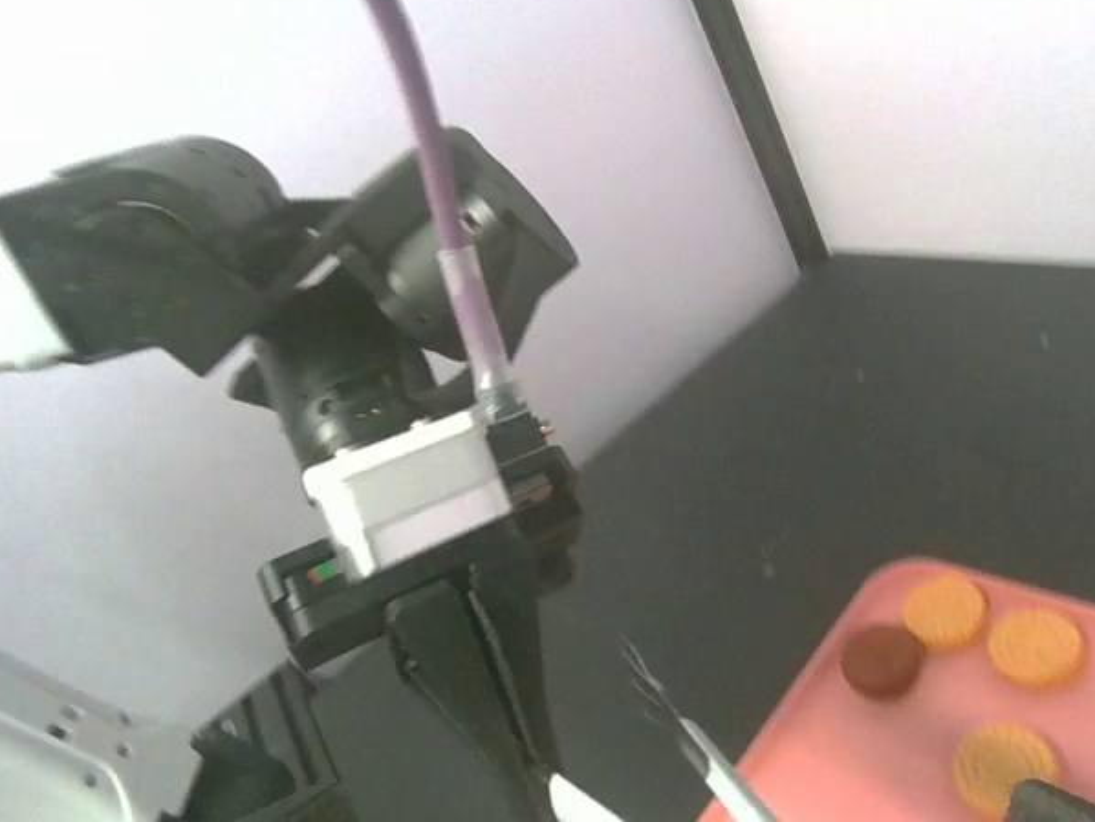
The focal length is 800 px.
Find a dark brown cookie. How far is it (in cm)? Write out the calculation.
Pixel: (883, 661)
Edges: (841, 662), (923, 662)
Size in the image = 923 - 841 = 82 px
Physical size ≈ 4.5 cm
Distance = focal length · physical size / size in the image = 800 · 4.5 / 82 = 43.9 cm
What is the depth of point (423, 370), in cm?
26.6
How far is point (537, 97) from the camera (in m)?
0.774
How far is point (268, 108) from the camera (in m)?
0.645
